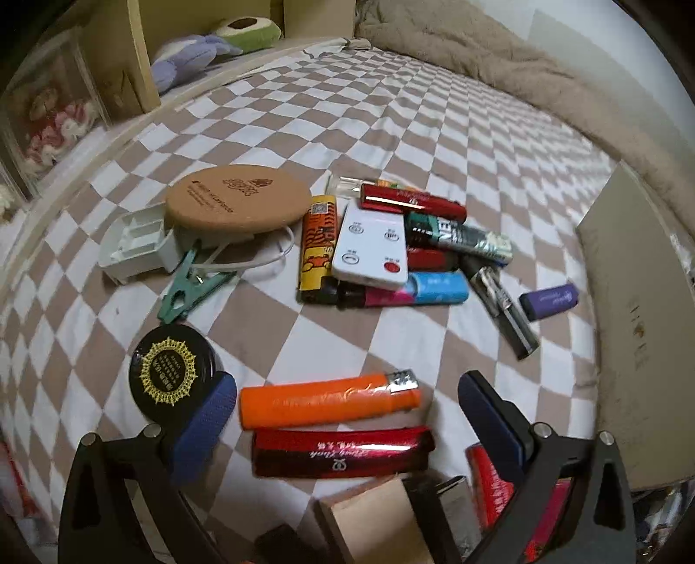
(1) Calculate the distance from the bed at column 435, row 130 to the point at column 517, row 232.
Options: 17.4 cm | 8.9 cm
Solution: 17.4 cm
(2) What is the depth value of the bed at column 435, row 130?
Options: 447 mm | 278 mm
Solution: 278 mm
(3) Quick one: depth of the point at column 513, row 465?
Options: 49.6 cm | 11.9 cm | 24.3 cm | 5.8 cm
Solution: 5.8 cm
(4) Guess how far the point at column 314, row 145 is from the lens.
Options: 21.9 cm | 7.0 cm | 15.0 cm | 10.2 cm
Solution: 21.9 cm
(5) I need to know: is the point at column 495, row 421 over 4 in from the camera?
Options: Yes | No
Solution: No
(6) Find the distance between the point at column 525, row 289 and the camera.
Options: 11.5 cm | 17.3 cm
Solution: 17.3 cm
